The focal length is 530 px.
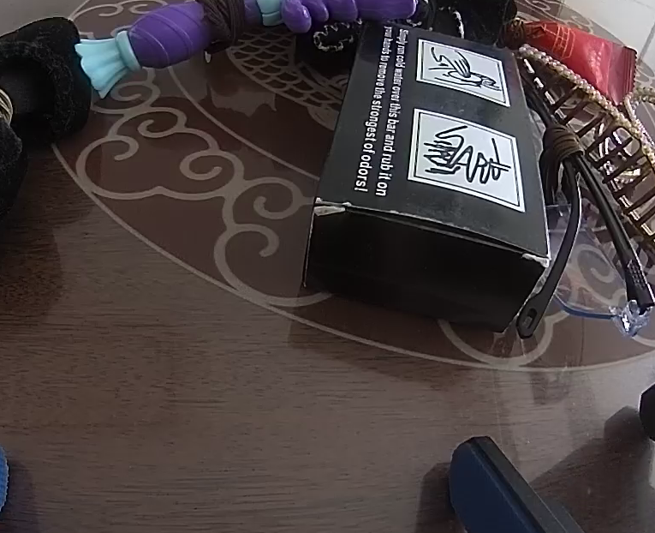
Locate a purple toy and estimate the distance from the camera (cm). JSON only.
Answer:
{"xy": [282, 5], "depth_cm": 17.0}

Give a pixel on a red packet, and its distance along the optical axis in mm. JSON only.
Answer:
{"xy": [590, 56], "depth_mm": 221}

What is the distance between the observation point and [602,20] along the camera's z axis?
342 mm

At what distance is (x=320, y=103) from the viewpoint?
0.643 ft

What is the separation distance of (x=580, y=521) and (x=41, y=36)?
0.219 meters

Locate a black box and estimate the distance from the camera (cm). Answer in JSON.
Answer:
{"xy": [436, 176], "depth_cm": 12.5}

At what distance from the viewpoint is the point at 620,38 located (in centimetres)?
32.4

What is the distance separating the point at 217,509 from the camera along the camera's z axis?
10.4 cm

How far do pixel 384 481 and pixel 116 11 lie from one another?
0.801ft

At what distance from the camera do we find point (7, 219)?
14.2cm

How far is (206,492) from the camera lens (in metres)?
0.106

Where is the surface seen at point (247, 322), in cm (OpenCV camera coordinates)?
(-2.1, 1.5, 13.5)

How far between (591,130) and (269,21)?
0.427ft

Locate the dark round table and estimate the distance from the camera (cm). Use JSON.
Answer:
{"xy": [196, 382], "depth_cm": 12.1}

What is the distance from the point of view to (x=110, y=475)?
10.3cm

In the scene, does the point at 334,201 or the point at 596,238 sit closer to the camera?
the point at 334,201

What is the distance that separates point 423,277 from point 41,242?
108 mm

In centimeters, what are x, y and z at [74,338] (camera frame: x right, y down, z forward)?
(-6.4, 1.8, 12.2)

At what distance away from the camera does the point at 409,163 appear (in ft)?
0.416

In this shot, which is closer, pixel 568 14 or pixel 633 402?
pixel 633 402

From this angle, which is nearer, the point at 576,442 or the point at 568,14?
the point at 576,442
